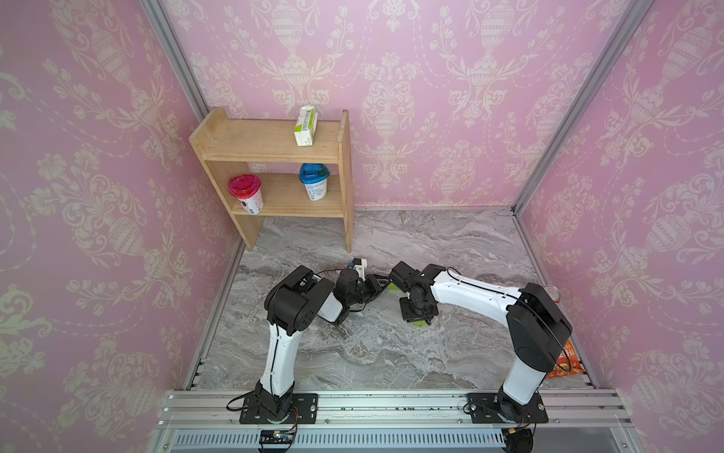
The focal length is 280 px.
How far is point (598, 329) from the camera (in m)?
0.841
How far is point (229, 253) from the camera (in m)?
1.117
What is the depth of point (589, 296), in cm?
87.0
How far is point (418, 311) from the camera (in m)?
0.757
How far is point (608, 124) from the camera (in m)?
0.807
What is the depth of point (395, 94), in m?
0.881
